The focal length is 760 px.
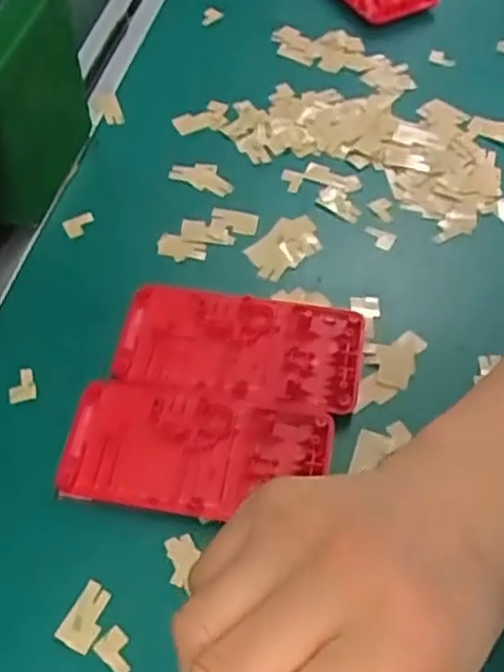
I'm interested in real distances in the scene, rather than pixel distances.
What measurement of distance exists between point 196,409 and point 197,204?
5.72 inches

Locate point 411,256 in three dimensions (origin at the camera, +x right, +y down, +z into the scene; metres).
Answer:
(0.090, -0.045, 0.440)

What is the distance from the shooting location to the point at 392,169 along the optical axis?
1.559 feet

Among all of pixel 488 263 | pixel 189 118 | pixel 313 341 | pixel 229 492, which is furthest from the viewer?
pixel 189 118

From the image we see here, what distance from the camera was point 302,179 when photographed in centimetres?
47.0

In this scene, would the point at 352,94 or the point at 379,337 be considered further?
the point at 352,94

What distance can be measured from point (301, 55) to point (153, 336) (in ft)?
0.873

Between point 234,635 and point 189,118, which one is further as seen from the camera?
point 189,118

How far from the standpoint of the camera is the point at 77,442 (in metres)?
0.359

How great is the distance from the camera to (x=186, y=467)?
35.1 cm

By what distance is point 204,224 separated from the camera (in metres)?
0.448

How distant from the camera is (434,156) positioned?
1.572 feet

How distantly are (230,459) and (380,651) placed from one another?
0.178 metres

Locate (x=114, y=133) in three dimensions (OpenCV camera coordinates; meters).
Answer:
(-0.090, -0.132, 0.491)

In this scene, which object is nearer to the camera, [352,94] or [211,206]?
[211,206]

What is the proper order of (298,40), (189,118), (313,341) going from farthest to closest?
(298,40), (189,118), (313,341)

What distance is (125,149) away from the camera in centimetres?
48.3

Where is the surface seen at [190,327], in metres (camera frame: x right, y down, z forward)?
(-0.033, -0.005, 0.399)

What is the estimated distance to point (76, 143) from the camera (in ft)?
1.523

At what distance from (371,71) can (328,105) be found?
0.048 meters

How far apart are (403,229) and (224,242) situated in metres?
0.104

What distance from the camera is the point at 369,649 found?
185 millimetres
